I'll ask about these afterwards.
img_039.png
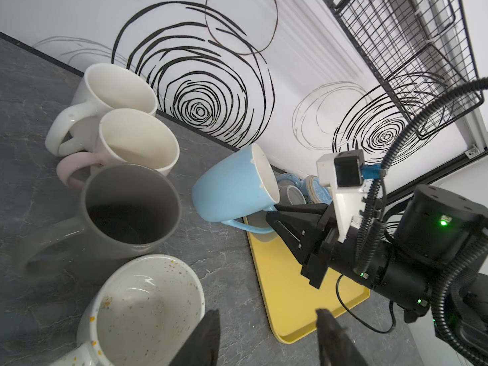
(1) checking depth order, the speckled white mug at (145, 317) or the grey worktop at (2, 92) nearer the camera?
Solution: speckled white mug
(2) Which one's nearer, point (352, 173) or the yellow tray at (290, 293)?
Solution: point (352, 173)
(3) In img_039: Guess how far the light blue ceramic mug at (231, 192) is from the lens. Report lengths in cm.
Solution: 27.9
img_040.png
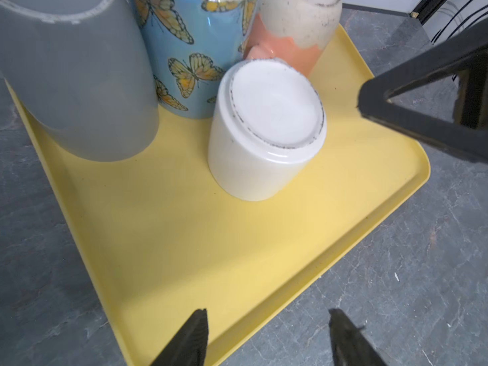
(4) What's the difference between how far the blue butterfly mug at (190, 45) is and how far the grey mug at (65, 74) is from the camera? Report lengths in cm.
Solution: 2.8
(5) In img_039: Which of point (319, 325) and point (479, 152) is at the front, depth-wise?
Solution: point (319, 325)
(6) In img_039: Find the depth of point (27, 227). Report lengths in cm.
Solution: 25.6
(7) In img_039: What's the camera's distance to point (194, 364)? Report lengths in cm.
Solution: 6.5
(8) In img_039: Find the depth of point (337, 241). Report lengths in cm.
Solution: 24.6
